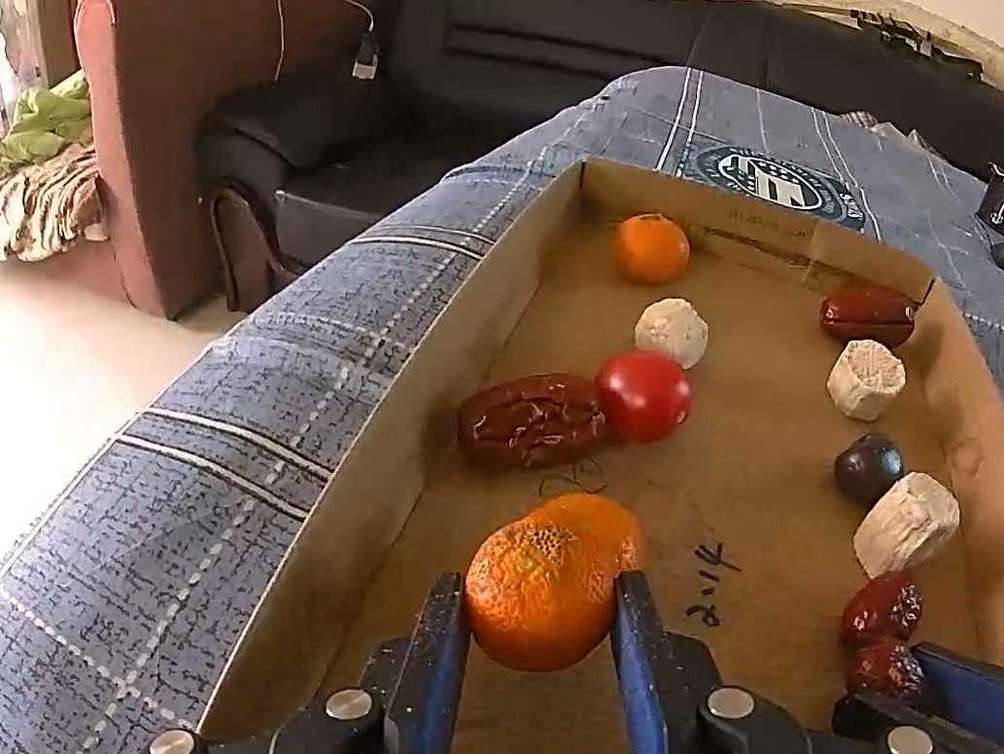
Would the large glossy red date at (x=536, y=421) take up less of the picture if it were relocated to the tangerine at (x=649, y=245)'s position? yes
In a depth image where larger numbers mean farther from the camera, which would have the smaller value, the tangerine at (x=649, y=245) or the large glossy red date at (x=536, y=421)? the large glossy red date
